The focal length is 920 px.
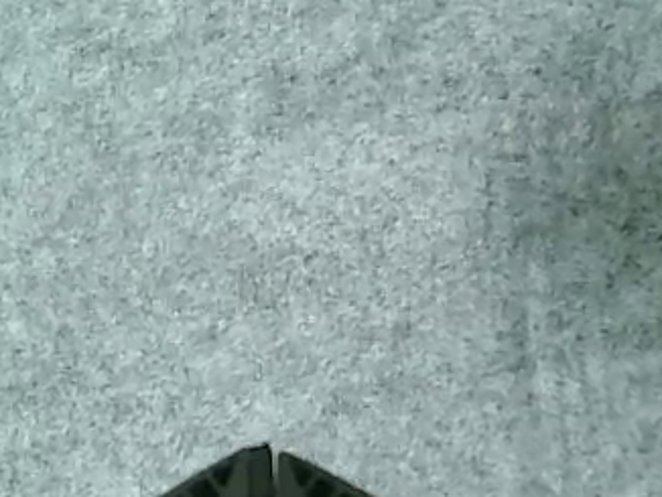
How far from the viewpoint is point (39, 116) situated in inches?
8.83

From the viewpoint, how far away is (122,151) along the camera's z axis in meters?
0.221

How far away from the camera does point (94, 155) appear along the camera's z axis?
22.2 centimetres

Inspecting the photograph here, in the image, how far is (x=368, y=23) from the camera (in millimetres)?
203

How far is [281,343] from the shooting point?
0.212 meters

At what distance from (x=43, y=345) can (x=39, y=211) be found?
0.033 m

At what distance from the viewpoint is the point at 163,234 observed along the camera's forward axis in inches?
8.66

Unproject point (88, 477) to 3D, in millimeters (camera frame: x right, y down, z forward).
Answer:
(-60, 57, 225)

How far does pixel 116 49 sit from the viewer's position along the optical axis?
0.710 ft

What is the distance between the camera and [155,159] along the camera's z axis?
0.720ft

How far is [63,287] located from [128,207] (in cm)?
2.6

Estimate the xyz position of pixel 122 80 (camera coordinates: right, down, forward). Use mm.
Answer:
(-49, -39, 218)

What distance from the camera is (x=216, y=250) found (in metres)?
0.216

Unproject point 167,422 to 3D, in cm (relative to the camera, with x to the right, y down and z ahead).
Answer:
(-3.9, 4.2, 21.9)
